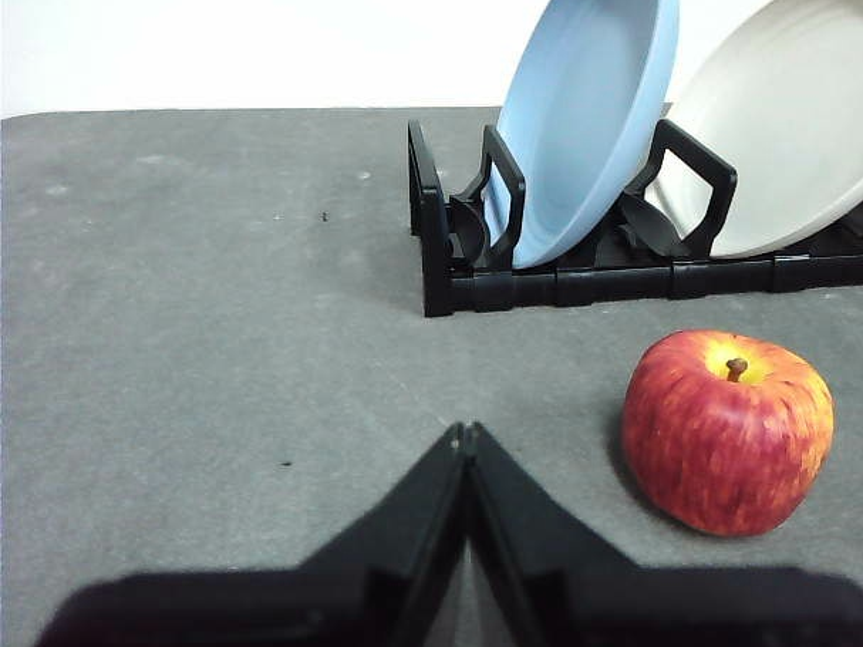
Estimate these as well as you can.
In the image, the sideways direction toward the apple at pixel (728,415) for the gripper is right.
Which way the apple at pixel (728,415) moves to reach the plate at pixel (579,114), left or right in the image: left.
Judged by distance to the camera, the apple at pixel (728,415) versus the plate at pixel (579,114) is closer.
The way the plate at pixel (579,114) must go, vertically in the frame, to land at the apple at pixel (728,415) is down.
